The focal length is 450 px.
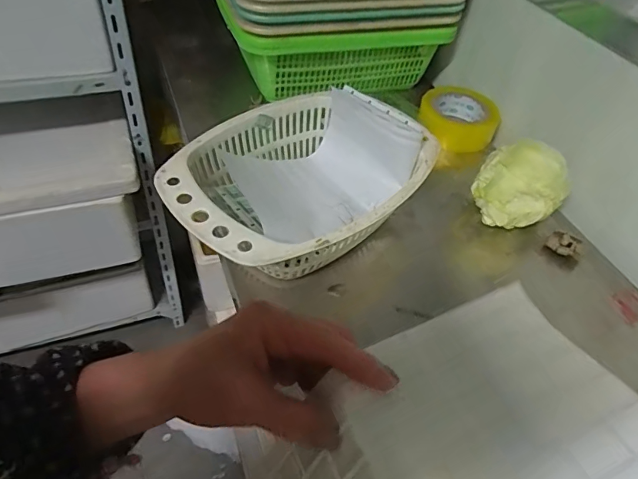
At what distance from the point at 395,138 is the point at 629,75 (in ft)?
0.89

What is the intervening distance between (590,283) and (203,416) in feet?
1.55

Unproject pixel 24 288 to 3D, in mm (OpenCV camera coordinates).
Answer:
(-773, 129, 1194)

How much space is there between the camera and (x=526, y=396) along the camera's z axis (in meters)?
0.25

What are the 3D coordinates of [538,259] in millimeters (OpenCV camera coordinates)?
(275, 25, 569)

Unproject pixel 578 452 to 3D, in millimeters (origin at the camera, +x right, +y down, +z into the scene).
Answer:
(129, 106, 225)

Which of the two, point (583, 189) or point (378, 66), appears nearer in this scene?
point (583, 189)

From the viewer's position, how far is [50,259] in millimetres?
968

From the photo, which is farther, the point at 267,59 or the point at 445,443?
the point at 267,59

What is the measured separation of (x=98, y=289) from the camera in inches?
50.07

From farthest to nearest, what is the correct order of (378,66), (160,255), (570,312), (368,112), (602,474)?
1. (160,255)
2. (378,66)
3. (368,112)
4. (570,312)
5. (602,474)

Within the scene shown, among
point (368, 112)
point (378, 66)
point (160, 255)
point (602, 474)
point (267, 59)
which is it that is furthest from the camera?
point (160, 255)

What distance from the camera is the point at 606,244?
55.4 cm

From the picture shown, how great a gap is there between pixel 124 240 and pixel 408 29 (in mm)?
735

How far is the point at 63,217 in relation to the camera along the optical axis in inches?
36.23

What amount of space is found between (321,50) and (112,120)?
0.60 metres

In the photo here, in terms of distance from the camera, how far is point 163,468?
50.21 inches

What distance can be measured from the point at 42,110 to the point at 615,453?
1.06 m

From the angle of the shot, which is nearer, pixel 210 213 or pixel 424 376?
pixel 424 376

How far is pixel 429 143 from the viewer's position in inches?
21.23

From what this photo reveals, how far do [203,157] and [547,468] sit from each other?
1.442 ft

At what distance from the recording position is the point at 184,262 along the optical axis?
4.293 feet

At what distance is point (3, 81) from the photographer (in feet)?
2.87
